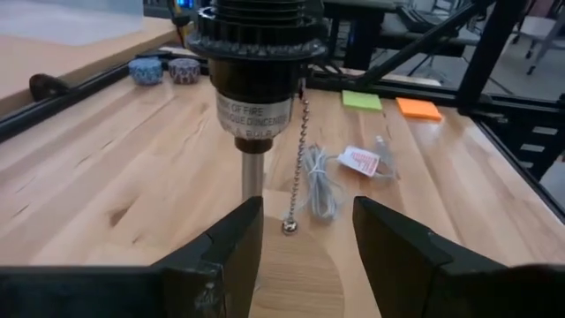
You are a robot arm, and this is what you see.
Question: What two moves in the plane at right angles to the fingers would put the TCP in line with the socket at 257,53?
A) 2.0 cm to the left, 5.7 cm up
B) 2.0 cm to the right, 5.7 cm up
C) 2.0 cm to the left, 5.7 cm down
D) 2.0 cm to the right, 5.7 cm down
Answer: A)

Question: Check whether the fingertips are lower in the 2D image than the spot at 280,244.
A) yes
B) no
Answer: B)

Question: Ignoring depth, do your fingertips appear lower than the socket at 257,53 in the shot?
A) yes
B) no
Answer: A)

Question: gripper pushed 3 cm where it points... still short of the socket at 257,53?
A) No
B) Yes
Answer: A)

